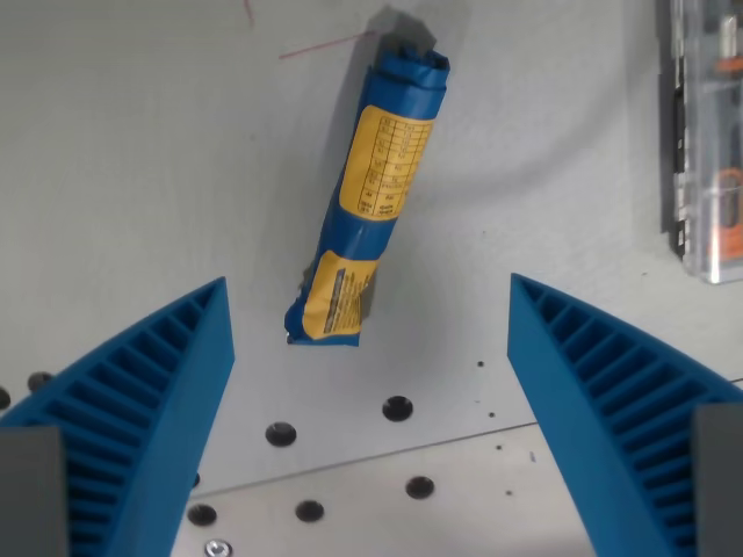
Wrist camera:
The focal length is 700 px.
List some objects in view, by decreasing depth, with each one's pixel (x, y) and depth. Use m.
clear plastic case: [707, 36], 0.310 m
blue wrapped tube: [401, 99], 0.297 m

